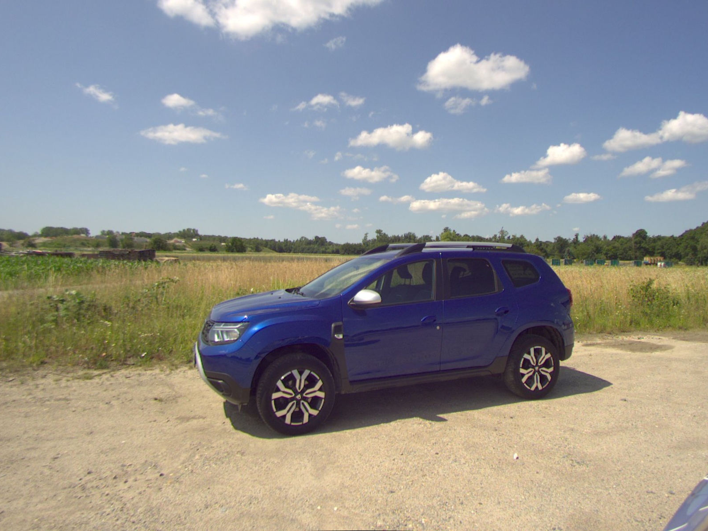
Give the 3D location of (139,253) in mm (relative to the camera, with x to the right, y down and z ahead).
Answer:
(-26239, -1426, 54419)

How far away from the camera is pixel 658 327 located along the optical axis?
9.77m

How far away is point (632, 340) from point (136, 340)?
9065 millimetres

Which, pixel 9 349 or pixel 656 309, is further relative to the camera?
pixel 656 309

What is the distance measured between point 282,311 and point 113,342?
12.8ft

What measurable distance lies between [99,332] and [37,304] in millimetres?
2111

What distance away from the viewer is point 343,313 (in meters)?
4.06

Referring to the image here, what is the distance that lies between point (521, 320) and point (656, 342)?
219 inches

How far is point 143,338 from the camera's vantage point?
672 centimetres

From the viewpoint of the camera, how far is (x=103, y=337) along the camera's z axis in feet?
20.2

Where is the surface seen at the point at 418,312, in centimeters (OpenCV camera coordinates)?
(63, 44, 427)

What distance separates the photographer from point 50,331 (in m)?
6.81

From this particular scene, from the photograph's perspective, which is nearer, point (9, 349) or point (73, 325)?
point (9, 349)

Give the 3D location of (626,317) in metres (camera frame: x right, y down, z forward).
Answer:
(6.28, 1.14, 9.95)

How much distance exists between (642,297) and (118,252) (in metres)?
55.3

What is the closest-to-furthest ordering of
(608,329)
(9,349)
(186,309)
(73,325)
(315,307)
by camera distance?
(315,307) → (9,349) → (73,325) → (186,309) → (608,329)

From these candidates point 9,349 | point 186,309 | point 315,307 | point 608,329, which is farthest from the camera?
point 608,329

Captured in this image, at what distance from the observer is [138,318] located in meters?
7.27

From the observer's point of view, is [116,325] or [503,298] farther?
[116,325]

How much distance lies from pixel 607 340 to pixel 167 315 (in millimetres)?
8173

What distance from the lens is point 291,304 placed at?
13.1ft

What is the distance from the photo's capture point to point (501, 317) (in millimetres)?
4586

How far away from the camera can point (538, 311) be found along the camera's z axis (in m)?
4.74
